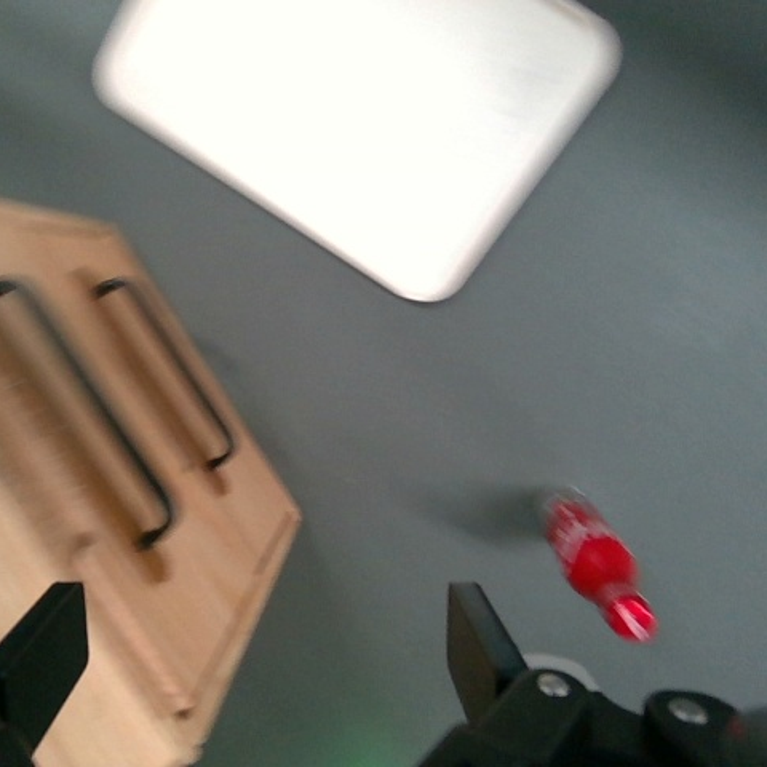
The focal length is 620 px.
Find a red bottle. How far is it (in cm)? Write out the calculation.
Location: (598, 563)
Opposite edges: (572, 587), (624, 546)
Size in pixels = sqrt((624 - 572)**2 + (587 - 546)**2) = 66 px
True size ~ 4.9 cm
Depth = focal length * true size / size in pixels = 620 * 4.9 / 66 = 46.0 cm
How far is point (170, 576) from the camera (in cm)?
36.0
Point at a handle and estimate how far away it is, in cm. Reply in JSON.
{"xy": [0, 286], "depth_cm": 34.6}
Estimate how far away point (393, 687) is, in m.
0.635
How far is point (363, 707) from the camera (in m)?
0.644
